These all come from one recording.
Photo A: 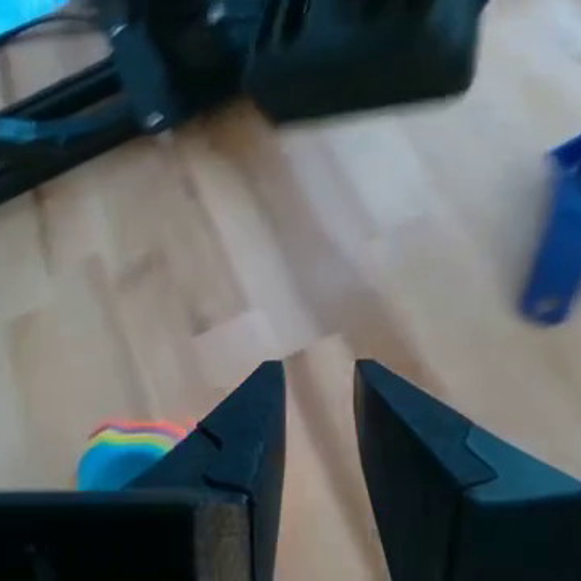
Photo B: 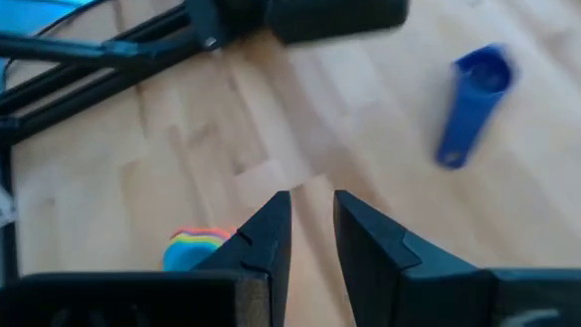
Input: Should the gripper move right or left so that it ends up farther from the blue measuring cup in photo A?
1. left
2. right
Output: 1
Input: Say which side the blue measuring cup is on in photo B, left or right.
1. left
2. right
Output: 2
